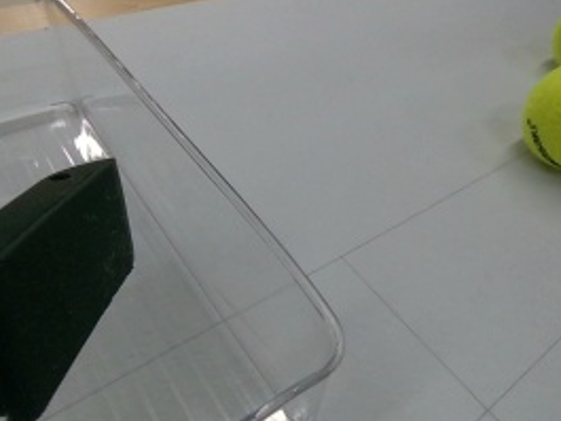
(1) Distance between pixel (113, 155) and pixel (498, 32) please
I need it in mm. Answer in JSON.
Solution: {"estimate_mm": 368}
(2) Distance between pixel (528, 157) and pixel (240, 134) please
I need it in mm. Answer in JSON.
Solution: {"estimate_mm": 187}
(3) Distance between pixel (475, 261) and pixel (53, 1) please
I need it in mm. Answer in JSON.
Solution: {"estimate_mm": 241}
